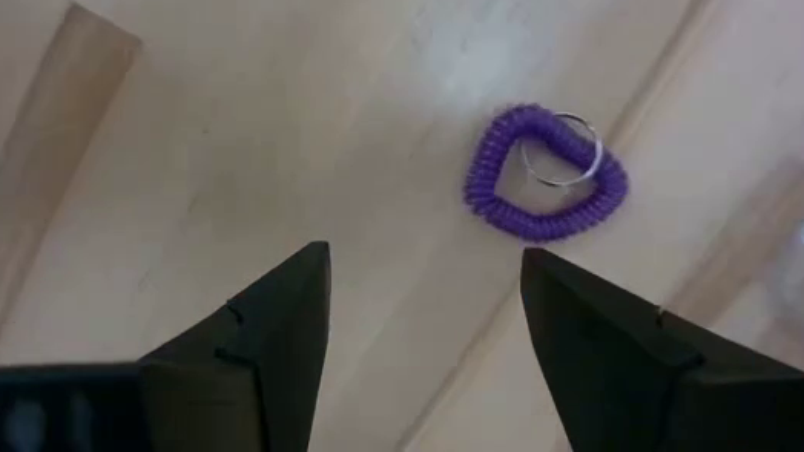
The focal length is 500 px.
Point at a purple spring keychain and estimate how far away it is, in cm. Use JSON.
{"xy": [528, 123], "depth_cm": 15.5}
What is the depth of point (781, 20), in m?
0.16
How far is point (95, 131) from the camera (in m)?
0.15
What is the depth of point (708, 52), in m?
0.16
